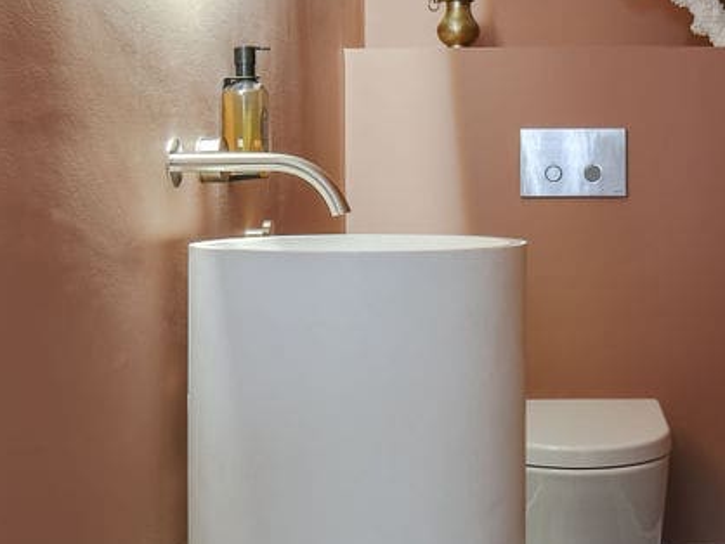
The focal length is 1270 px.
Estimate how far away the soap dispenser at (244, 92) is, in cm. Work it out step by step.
Endpoints: (244, 44), (244, 153)
True size: about 13.6 cm
Size in the image = 153 - 44 = 109 px
Depth = focal length * true size / size in the image = 1270 * 13.6 / 109 = 158.5 cm
